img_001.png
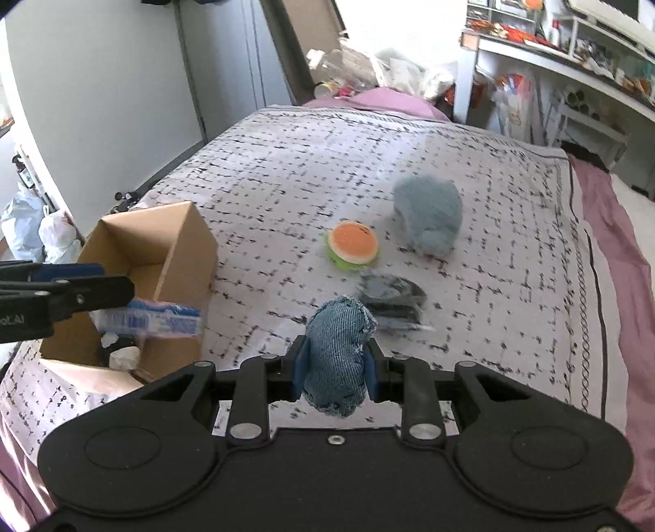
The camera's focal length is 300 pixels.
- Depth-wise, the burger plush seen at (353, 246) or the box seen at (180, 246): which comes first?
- Looks like the box.
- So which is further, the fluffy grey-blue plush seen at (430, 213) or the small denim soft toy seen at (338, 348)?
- The fluffy grey-blue plush is the more distant one.
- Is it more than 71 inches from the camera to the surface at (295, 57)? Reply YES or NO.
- NO
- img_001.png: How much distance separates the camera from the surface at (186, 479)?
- I'd say 1.5 inches.
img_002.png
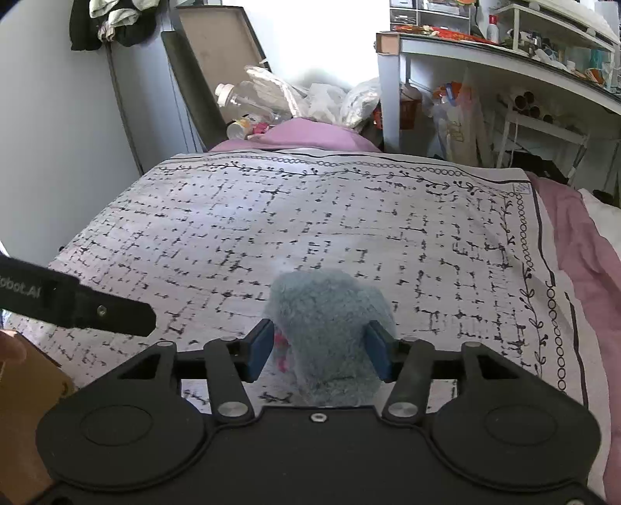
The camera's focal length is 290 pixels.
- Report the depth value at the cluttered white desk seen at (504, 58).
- 13.0 inches or so.
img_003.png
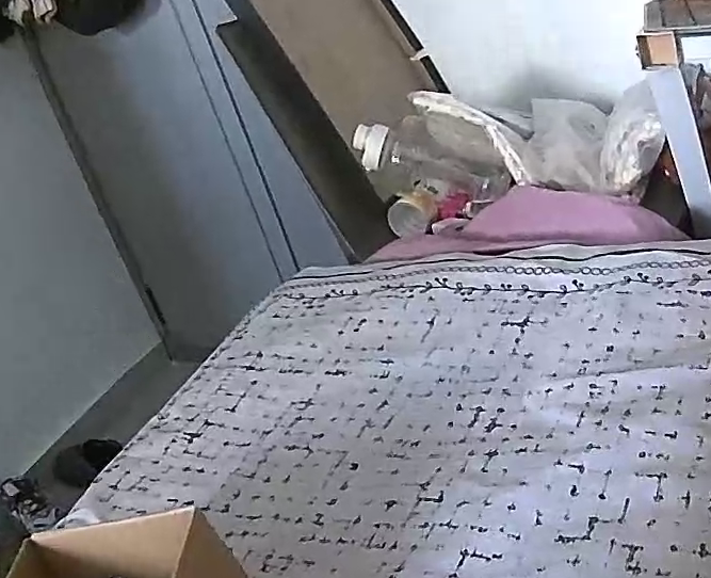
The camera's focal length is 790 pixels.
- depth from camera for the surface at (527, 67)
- Its depth is about 51.3 inches.
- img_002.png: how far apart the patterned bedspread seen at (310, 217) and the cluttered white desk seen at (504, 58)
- Just about 17.3 inches.
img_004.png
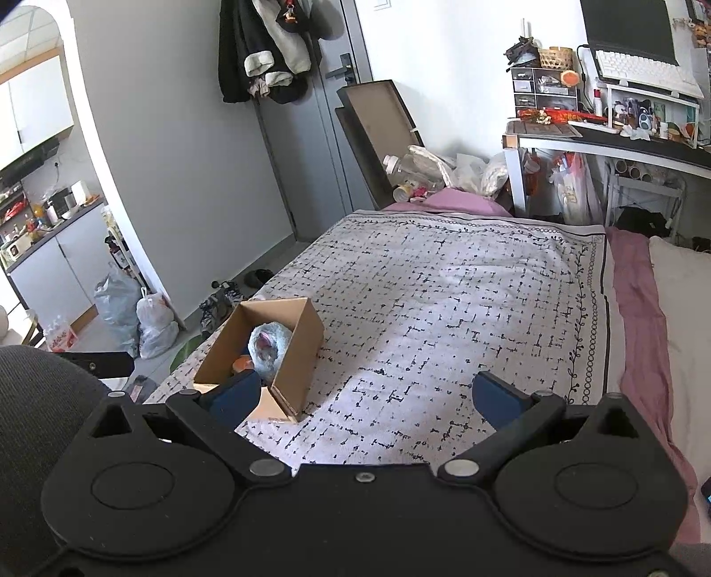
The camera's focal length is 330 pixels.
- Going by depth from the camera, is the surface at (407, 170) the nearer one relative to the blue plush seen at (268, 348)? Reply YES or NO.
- NO
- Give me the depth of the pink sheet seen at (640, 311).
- 17.2 inches or so.
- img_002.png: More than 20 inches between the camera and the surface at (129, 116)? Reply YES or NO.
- YES
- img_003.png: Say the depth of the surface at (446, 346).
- Looks like 30.3 inches.
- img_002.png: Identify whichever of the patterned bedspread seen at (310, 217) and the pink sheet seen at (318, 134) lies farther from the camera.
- The pink sheet lies farther out.
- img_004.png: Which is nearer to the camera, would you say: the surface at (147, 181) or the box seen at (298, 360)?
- The box seen at (298, 360), by the look of it.
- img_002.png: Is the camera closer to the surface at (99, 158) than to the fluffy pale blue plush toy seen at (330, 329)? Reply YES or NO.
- NO
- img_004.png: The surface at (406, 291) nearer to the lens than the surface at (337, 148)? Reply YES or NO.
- YES
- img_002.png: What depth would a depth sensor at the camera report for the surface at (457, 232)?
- About 12.3 inches.
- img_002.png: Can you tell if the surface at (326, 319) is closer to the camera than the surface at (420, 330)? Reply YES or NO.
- YES
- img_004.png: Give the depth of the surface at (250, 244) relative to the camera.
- Around 72.3 inches.
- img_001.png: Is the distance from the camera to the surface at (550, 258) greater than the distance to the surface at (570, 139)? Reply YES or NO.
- NO
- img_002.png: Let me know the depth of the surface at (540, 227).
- I'd say 12.5 inches.
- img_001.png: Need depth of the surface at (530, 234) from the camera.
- It's about 14.0 inches away.
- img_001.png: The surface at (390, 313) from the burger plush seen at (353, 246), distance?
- About 3.7 inches apart.
